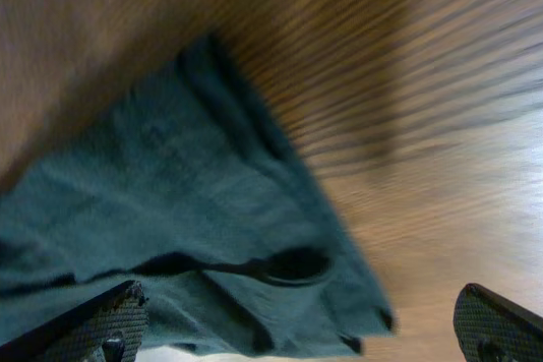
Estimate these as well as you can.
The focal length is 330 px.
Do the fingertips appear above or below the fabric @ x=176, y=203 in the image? below
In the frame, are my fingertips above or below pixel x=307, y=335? above
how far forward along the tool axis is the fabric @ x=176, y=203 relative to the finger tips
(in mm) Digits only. 69
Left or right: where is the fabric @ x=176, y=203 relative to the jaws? left
